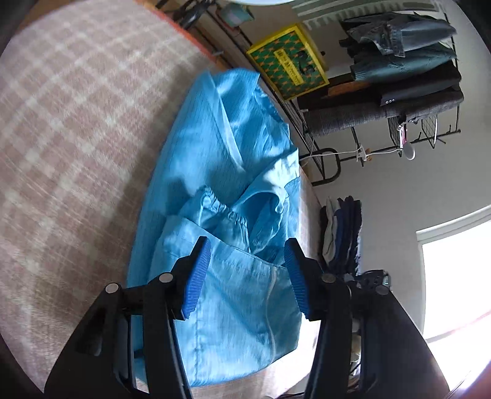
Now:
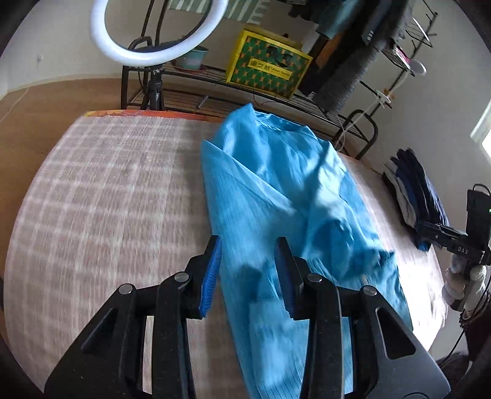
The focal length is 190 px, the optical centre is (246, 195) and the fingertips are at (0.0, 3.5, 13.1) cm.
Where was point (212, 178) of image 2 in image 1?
[195, 99]
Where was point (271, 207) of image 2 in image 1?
[226, 154]
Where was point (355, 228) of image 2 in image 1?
[284, 221]
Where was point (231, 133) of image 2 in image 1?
[230, 81]
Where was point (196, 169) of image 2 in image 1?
[182, 89]
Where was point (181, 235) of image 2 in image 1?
[138, 127]
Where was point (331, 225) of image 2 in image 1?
[268, 200]
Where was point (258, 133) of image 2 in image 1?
[249, 98]
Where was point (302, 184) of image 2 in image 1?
[258, 159]
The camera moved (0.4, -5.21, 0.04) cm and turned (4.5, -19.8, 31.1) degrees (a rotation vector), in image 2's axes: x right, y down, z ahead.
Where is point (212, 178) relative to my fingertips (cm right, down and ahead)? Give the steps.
In image 1: (195, 99)
Lens distortion: too large to triangulate
Estimated depth ≈ 25.0 cm
Right of the camera = (x − centre x) × depth / focal length = (212 − 246) × 25.0 / 190 = -4.5 cm
Down from the camera = (y − centre y) × depth / focal length = (178 − 195) × 25.0 / 190 = -2.2 cm
Offset = (right, down, depth) − fingertips = (-4.5, -2.2, 25.0) − (0.0, 3.5, 13.1) = (-4.5, -5.7, 11.9) cm
Between the fingers? no
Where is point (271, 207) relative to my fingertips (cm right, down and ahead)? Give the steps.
In image 1: (226, 154)
Lens distortion: small
Without the rotation = (226, 154) rotated by (-4.5, 19.8, -31.1) degrees = (275, 167)
Parallax in y = 167 − 207 = -40 px
Pixels from centre = 167 − 195 = -28 px
Depth = (focal length × move down − pixels from centre × move ahead) / parallax = (190 × (-5.21) − (-28) × 0.04) / (-40) = (-989.9 − (-1.12)) / (-40) = -988.78 / (-40) = 24.7 cm
Right of the camera = (x − centre x) × depth / focal length = (271 − 246) × 24.7 / 190 = 3.2 cm
Down from the camera = (y − centre y) × depth / focal length = (207 − 195) × 24.7 / 190 = 1.6 cm
Offset = (right, down, depth) − fingertips = (3.2, 1.6, 24.7) − (0.0, 3.5, 13.1) = (3.2, -1.9, 11.6) cm
Between the fingers? no
